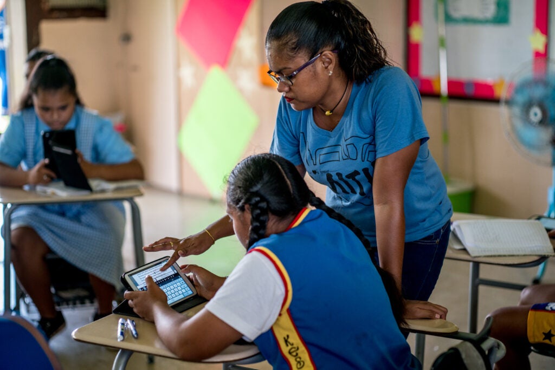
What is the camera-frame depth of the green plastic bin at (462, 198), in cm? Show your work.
Edges: (460, 179), (460, 212)
Physical size across the line of sight ≈ 20.0 cm
Size in pixels = 212 - 179 = 33 px
Focal length ≈ 690 px
Distance from the camera = focal length · physical size / size in pixels = 690 · 20.0 / 33 = 418.2 cm
